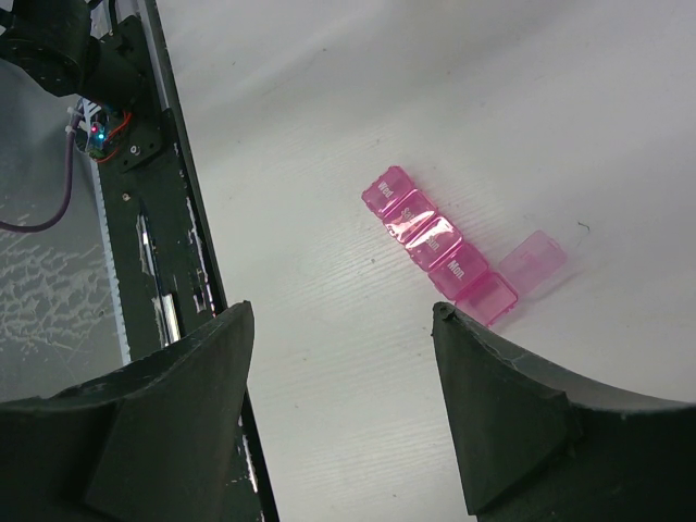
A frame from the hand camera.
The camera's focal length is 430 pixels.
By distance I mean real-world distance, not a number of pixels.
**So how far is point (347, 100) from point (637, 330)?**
~0.295 m

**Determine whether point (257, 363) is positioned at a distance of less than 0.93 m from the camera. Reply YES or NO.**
YES

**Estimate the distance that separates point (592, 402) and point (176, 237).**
~0.437 m

